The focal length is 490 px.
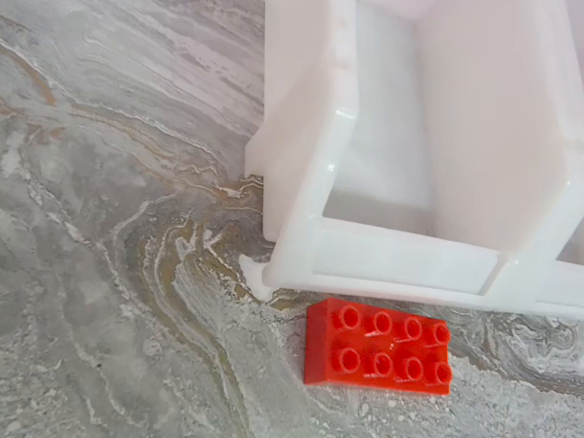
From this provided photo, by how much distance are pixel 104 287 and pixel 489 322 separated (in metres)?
0.196

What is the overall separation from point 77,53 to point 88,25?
1.4 centimetres

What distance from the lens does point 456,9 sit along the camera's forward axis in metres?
0.274

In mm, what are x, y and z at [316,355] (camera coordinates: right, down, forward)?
(10, 53, 199)

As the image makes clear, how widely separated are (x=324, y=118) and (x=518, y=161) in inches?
4.44

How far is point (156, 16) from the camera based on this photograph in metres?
0.227

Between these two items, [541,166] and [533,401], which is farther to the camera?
[533,401]

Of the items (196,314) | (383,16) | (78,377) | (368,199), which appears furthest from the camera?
(383,16)

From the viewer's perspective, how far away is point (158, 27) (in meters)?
0.227

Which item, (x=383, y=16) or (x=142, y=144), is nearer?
(x=142, y=144)

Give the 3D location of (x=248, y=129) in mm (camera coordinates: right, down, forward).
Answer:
(-19, -38, 231)

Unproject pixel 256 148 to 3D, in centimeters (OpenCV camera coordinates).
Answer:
(-1.5, -2.7, 21.4)

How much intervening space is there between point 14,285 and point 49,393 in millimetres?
36

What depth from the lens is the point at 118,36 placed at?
21.6cm

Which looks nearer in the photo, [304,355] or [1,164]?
[1,164]

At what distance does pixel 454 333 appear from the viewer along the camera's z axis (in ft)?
0.817

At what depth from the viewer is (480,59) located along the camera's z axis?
0.825 ft

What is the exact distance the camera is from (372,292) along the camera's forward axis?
19.8 cm

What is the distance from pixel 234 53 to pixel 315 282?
0.380 ft

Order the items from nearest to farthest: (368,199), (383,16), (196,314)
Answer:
1. (196,314)
2. (368,199)
3. (383,16)

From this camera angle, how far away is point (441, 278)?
20.8 cm

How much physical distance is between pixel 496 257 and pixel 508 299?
24mm

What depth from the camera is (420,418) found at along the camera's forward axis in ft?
0.738
